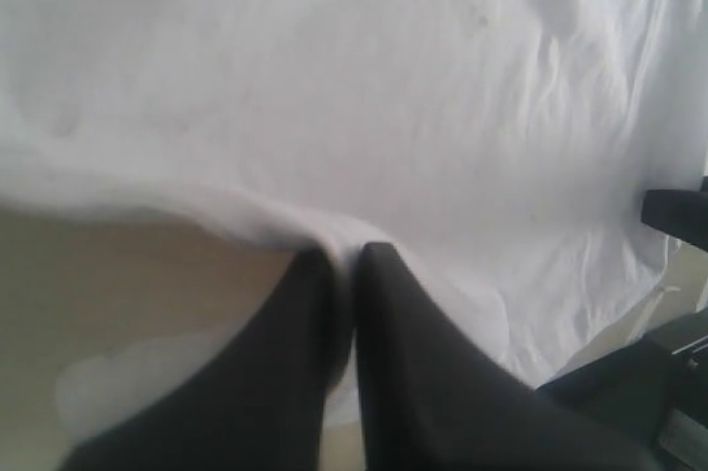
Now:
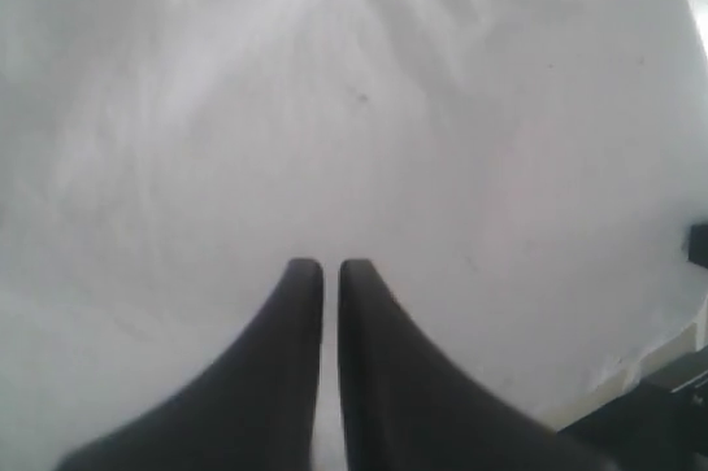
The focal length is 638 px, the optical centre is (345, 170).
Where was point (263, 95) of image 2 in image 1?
[379, 5]
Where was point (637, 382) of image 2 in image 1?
[639, 336]
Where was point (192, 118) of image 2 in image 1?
[301, 23]
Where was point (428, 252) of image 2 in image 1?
[497, 199]
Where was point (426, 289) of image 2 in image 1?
[486, 236]
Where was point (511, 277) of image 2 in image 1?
[565, 231]
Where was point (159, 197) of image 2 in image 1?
[249, 111]
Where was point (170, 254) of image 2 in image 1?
[250, 175]
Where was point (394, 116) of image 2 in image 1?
[504, 47]
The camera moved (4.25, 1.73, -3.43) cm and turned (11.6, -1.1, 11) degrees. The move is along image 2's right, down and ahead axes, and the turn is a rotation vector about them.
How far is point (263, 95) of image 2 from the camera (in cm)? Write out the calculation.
Same point in image 1: (379, 5)
Lens distortion: small
Without the rotation = (379, 5) rotated by (-11.6, 1.1, -11) degrees = (371, 132)
Parallax in x = 371 - 263 = 108 px
Pixels from centre = 371 - 345 = 26 px
Depth = (focal length × move right - pixels from centre × move ahead) / parallax = (638 × 4.25 - 26 × (-3.43)) / 108 = (2711.5 - (-89.18)) / 108 = 2800.68 / 108 = 25.9 cm
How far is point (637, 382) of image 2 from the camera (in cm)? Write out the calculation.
Same point in image 1: (639, 336)
Lens distortion: small
Without the rotation = (639, 336) rotated by (-11.6, 1.1, -11) degrees = (716, 418)
Parallax in x = 716 - 637 = 79 px
Pixels from centre = 716 - 345 = 371 px
Depth = (focal length × move right - pixels from centre × move ahead) / parallax = (638 × 4.25 - 371 × (-3.43)) / 79 = (2711.5 - (-1272.53)) / 79 = 3984.03 / 79 = 50.4 cm
